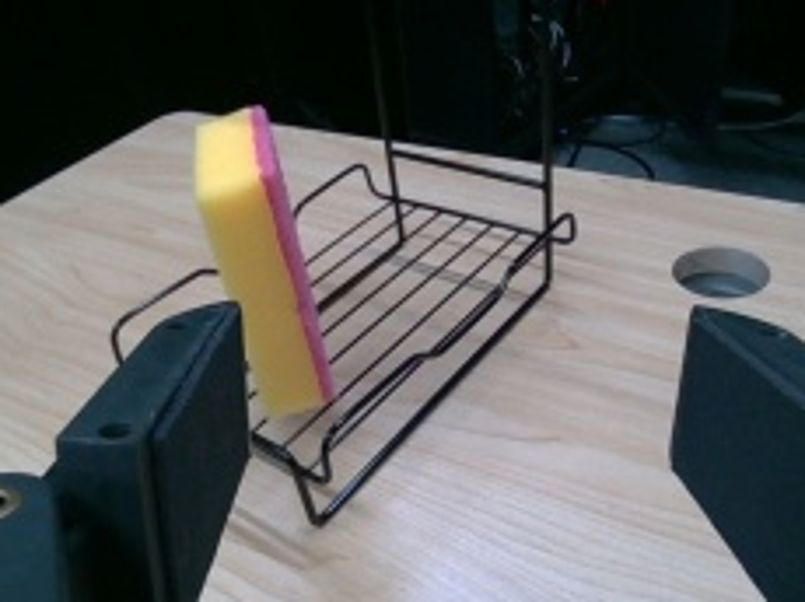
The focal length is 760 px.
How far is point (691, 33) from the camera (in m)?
1.546
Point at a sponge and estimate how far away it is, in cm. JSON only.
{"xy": [239, 176], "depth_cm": 26.1}
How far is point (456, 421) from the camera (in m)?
0.357
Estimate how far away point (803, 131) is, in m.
1.881
